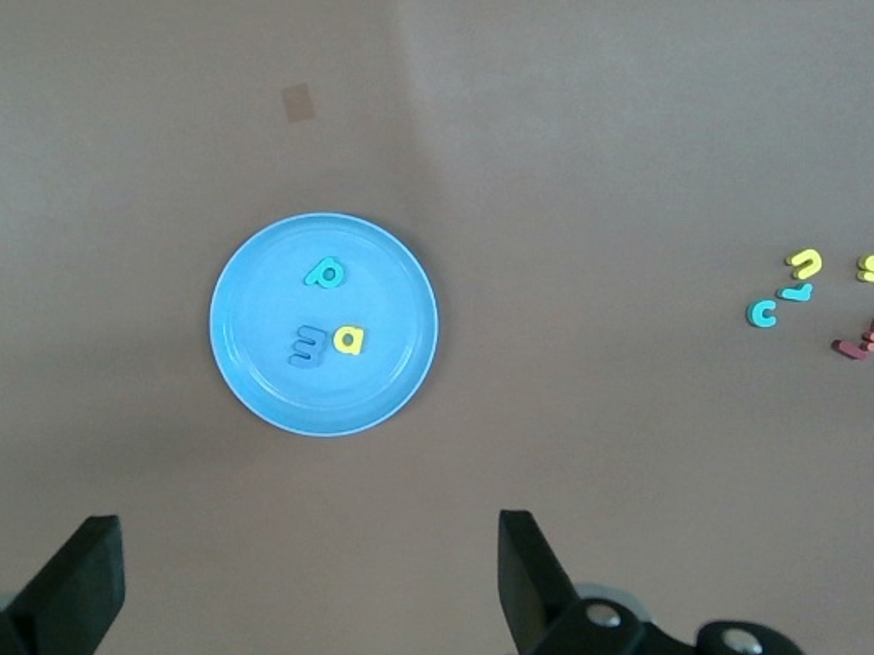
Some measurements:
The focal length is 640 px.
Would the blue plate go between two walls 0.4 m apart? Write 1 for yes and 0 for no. 1
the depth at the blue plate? The picture puts the blue plate at a depth of 0.573 m.
